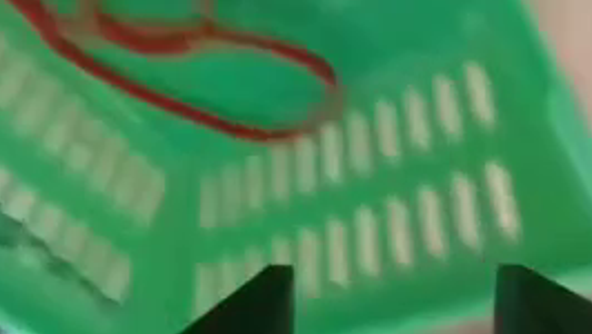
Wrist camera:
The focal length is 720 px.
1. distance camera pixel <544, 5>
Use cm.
Roughly 14 cm.
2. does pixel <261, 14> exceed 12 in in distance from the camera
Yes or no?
No.
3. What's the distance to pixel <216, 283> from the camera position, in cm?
Roughly 17 cm.
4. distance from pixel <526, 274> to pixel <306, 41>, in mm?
Roughly 72 mm.
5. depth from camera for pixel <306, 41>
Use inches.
Roughly 6 in.
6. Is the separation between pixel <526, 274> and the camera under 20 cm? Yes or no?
Yes.
